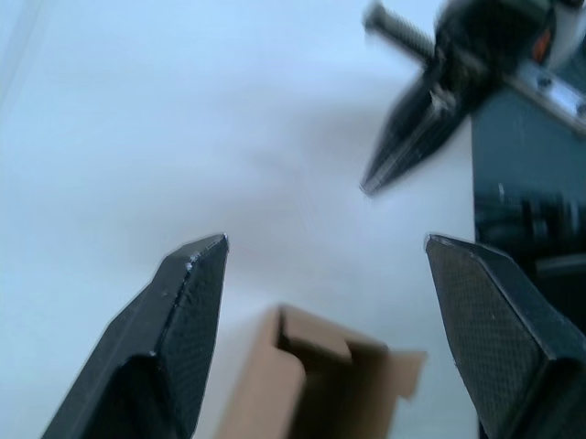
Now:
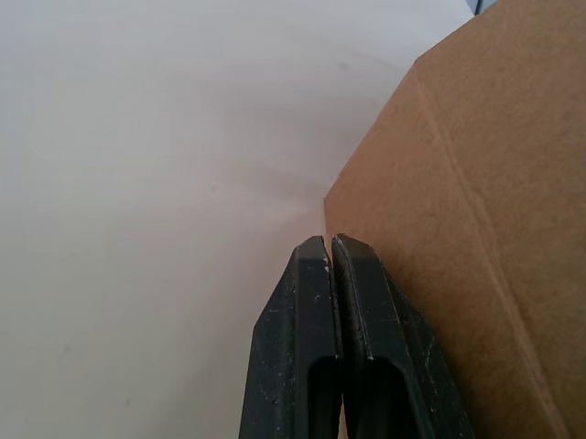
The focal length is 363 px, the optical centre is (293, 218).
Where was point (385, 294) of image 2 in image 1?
on the gripper
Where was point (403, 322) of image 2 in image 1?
on the gripper
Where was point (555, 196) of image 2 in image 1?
out of view
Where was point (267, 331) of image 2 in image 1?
on the gripper
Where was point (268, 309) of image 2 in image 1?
on the gripper
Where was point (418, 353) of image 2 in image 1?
on the gripper
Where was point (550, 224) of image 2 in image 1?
out of view
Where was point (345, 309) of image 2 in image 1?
on the gripper
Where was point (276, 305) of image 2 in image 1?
on the gripper
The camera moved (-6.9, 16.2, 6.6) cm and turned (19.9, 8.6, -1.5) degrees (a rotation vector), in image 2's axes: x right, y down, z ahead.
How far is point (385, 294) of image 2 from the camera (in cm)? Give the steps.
In image 1: it moves with the camera, so can't triangulate
Depth ≈ 6.8 cm
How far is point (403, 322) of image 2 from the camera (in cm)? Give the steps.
In image 1: it moves with the camera, so can't triangulate
Depth ≈ 6.5 cm
